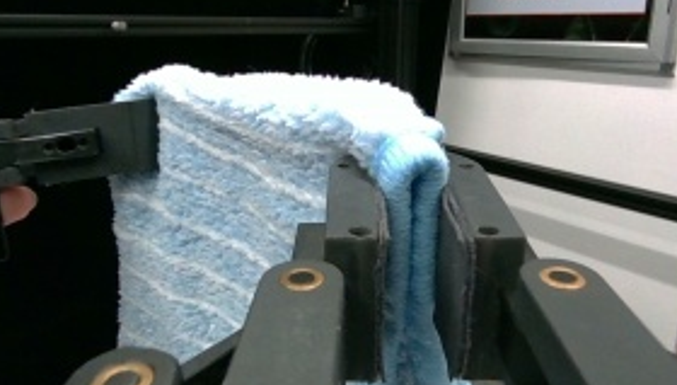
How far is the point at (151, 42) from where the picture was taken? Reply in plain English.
The distance between the lens and the point at (151, 42) is 112.0 centimeters.
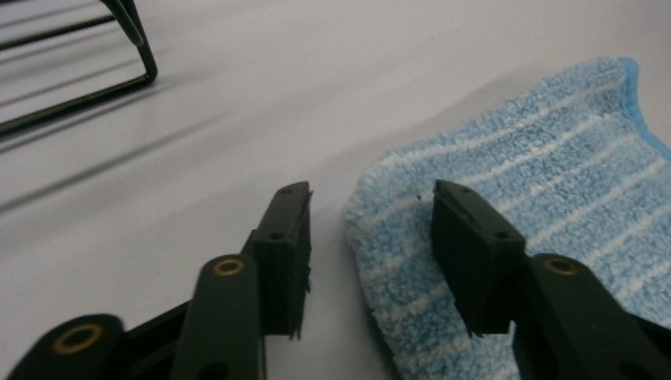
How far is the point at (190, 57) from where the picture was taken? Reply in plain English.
The distance between the lens and the point at (190, 57) is 14.0 centimeters.
